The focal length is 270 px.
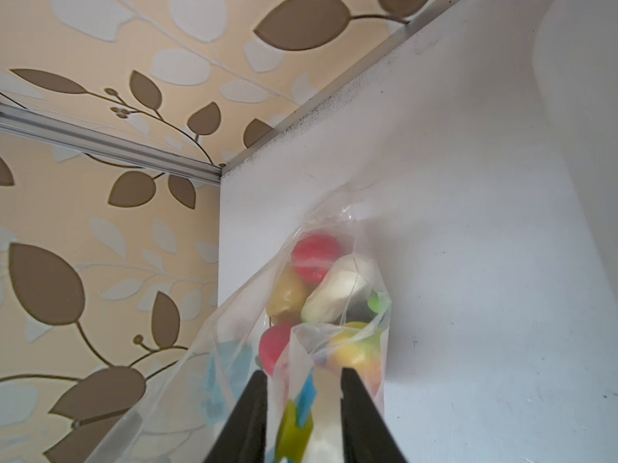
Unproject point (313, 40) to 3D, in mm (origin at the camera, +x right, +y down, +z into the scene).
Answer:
(5, -233, 353)

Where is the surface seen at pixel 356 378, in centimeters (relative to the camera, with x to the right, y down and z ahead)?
(1.5, 4.4, 8.7)

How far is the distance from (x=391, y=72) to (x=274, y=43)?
15.5 cm

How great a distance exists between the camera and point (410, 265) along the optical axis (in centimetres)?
28.3

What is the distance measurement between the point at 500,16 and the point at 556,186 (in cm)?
15.5

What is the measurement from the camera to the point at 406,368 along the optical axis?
275mm

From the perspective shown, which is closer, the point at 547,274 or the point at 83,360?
the point at 547,274

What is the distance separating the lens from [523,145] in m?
0.224

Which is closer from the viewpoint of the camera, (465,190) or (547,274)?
(547,274)

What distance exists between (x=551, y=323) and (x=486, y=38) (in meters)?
0.236

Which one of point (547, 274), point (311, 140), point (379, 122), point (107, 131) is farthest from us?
point (107, 131)

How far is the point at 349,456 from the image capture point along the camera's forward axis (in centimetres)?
7.5

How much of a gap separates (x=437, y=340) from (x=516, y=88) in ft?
0.712

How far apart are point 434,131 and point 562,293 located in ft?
0.552

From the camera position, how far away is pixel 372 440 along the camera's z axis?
65 millimetres

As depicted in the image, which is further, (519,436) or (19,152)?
(19,152)

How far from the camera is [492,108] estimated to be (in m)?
0.244

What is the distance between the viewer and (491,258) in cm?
23.3

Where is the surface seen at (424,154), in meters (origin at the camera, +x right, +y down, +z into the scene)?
(0.120, -0.075, 0.285)

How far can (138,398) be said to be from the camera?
52.2 cm

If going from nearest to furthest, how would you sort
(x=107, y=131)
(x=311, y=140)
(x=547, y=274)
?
(x=547, y=274)
(x=311, y=140)
(x=107, y=131)

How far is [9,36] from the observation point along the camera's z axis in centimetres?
32.7

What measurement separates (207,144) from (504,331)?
574 mm
